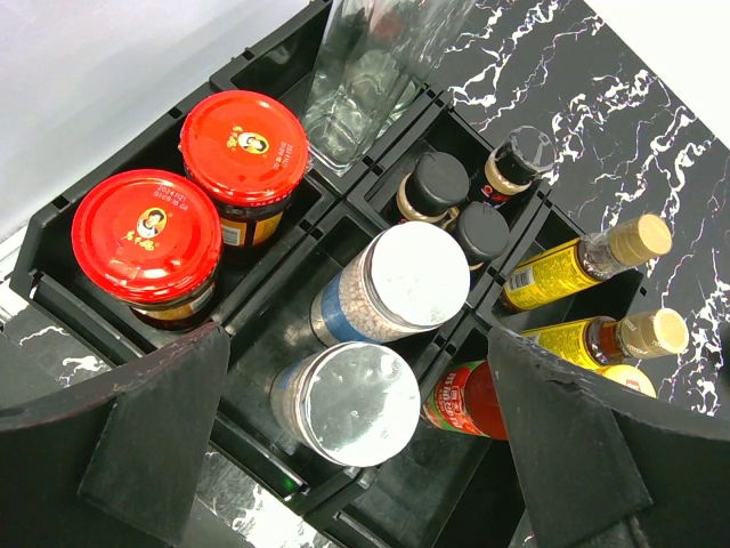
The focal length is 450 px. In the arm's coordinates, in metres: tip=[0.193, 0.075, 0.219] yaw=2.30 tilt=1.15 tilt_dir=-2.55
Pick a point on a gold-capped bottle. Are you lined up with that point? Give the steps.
Gold-capped bottle: pixel (594, 343)
Going straight down, the gripper lands at: (319, 354)
Gap right in the picture ≈ 0.197 m
Gap up in the picture ≈ 0.017 m
Picture right, in the arm's axes = (cos(yaw), sin(yaw)) = (cos(2.30), sin(2.30)) = (-0.666, 0.746)
Picture up, in the arm's axes = (-sin(yaw), cos(yaw)) = (-0.746, -0.666)
Move = gap right * picture right + gap up * picture up = 0.197 * (-0.666, 0.746) + 0.017 * (-0.746, -0.666) = (-0.144, 0.136) m
Goal = tip + move = (0.193, 0.075) + (-0.144, 0.136) = (0.049, 0.211) m
Length of the move = sqrt((-0.144)^2 + 0.136^2) = 0.198 m
Lined up (within 0.02 m)? 0.198 >= 0.02, so no
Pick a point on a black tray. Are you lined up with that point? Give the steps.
Black tray: pixel (389, 170)
Going straight down, the gripper lands at: (319, 354)
Gap right in the picture ≈ 0.061 m
Gap up in the picture ≈ 0.144 m
Picture right, in the arm's axes = (cos(yaw), sin(yaw)) = (cos(2.30), sin(2.30)) = (-0.666, 0.746)
Picture up, in the arm's axes = (-sin(yaw), cos(yaw)) = (-0.746, -0.666)
Move = gap right * picture right + gap up * picture up = 0.061 * (-0.666, 0.746) + 0.144 * (-0.746, -0.666) = (-0.148, -0.050) m
Goal = tip + move = (0.193, 0.075) + (-0.148, -0.050) = (0.045, 0.025) m
Length of the move = sqrt((-0.148)^2 + (-0.050)^2) = 0.156 m
Lined up (within 0.02 m)? 0.156 >= 0.02, so no
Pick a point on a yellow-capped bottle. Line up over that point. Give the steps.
Yellow-capped bottle: pixel (589, 259)
Going straight down, the gripper lands at: (319, 354)
Gap right in the picture ≈ 0.200 m
Gap up in the picture ≈ 0.076 m
Picture right, in the arm's axes = (cos(yaw), sin(yaw)) = (cos(2.30), sin(2.30)) = (-0.666, 0.746)
Picture up, in the arm's axes = (-sin(yaw), cos(yaw)) = (-0.746, -0.666)
Move = gap right * picture right + gap up * picture up = 0.200 * (-0.666, 0.746) + 0.076 * (-0.746, -0.666) = (-0.190, 0.099) m
Goal = tip + move = (0.193, 0.075) + (-0.190, 0.099) = (0.003, 0.174) m
Length of the move = sqrt((-0.190)^2 + 0.099^2) = 0.214 m
Lined up before moving (within 0.02 m)? 0.214 >= 0.02, so no
